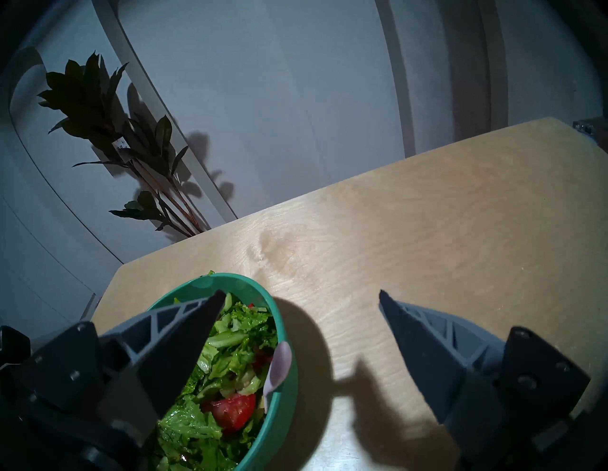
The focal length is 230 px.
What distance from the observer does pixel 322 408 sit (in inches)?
8.20

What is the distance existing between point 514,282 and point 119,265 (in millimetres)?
2666

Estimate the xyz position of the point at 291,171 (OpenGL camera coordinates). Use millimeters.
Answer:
(-70, 459, -1643)

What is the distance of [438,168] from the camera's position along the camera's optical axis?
39.9 centimetres

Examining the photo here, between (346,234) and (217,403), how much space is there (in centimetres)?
27.7

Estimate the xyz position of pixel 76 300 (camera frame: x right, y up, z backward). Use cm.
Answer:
(-208.3, -59.6, -177.2)

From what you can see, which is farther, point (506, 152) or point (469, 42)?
point (469, 42)

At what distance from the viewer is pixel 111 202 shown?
5.369 ft

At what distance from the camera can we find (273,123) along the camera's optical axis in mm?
1424

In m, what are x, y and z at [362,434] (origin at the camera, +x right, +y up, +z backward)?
(0.054, -0.176, -0.180)

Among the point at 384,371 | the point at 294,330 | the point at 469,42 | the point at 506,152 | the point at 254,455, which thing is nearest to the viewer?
the point at 254,455

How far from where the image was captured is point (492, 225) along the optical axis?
0.277 metres

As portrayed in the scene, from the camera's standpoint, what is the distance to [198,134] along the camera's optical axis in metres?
1.432

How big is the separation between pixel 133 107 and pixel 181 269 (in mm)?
1202

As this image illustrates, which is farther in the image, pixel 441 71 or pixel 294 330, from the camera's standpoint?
pixel 441 71

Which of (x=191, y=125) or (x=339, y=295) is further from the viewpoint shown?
(x=191, y=125)

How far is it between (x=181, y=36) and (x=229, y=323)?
155.9cm

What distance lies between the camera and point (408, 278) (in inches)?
10.79

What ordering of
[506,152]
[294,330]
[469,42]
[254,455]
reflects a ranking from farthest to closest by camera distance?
1. [469,42]
2. [506,152]
3. [294,330]
4. [254,455]

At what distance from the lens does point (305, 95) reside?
1.243 m

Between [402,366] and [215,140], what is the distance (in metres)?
1.604

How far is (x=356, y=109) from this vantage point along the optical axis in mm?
1239

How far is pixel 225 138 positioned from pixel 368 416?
1600 millimetres
